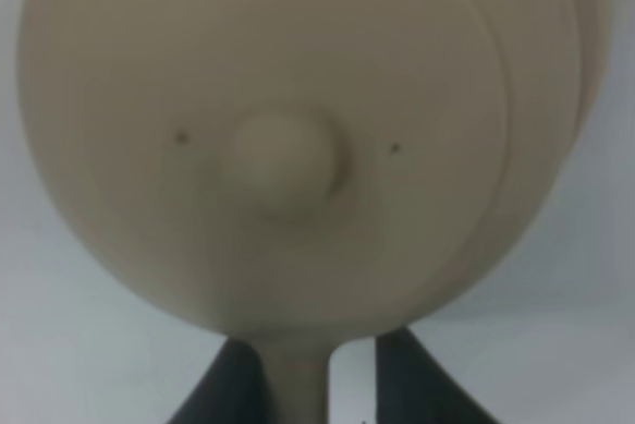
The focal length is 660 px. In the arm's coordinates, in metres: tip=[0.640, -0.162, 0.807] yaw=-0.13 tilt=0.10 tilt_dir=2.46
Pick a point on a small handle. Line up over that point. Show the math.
Small handle: pixel (297, 403)
Going straight down, the gripper lands at: (302, 357)
Error right in the image ≈ -0.001 m
Error up in the image ≈ -0.001 m
Image right, in the arm's axes = (cos(yaw), sin(yaw)) = (cos(-0.13), sin(-0.13)) = (0.992, -0.130)
Image up, in the arm's axes = (-sin(yaw), cos(yaw)) = (0.130, 0.992)
Move = error right × image right + error up × image up = -0.001 × (0.992, -0.130) + (-0.001) × (0.130, 0.992) = (-0.001, -0.001) m
Goal = tip + move = (0.640, -0.162) + (-0.001, -0.001) = (0.639, -0.163) m
Distance to move = √((-0.001)² + (-0.001)²) = 0.001 m
Lined up before the move (within 0.02 m)? 0.001 < 0.02, so yes
